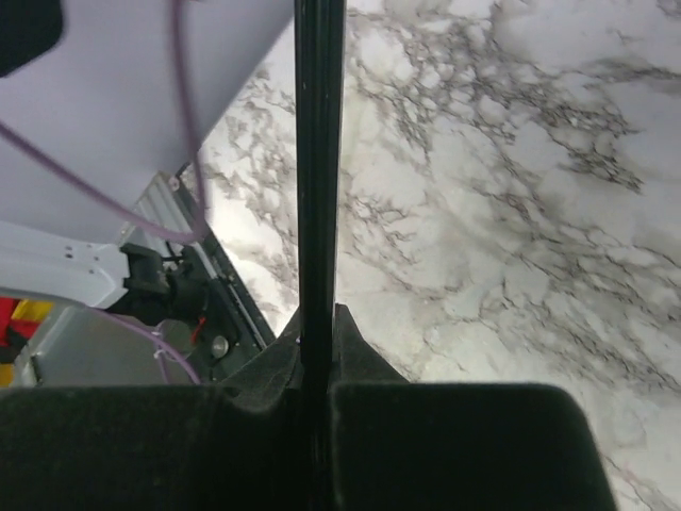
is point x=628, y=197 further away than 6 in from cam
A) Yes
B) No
A)
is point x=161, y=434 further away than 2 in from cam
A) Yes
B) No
B)
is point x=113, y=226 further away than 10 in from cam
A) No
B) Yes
B)
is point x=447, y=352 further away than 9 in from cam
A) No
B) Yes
B)
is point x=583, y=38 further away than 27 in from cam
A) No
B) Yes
A)
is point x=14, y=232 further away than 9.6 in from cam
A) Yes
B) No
A)
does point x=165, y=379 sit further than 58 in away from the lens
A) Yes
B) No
B)
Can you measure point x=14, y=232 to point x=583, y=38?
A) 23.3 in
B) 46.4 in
A)
